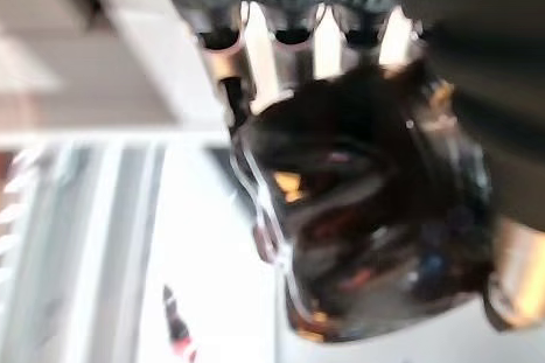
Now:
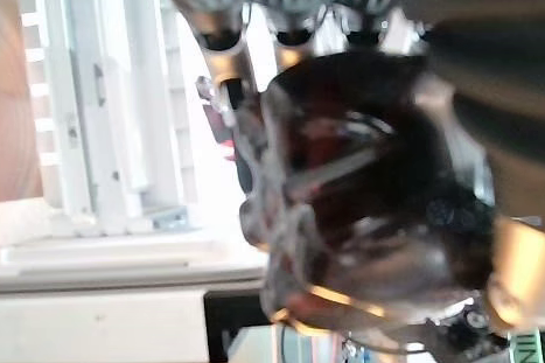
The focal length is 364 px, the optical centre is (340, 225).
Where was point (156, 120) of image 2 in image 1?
[132, 325]
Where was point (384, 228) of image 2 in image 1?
moved
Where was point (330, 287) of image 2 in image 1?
moved
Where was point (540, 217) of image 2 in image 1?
on the gripper
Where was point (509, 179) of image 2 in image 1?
on the gripper
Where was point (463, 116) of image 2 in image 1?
on the gripper
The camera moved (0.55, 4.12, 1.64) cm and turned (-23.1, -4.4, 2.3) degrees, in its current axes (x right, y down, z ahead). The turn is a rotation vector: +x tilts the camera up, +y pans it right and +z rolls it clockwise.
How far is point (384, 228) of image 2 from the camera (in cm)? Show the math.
Same point in image 1: it moved, so can't triangulate
Depth by eye ~ 9.0 cm
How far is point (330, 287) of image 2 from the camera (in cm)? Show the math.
Same point in image 1: it moved, so can't triangulate
Depth by eye ~ 8.9 cm
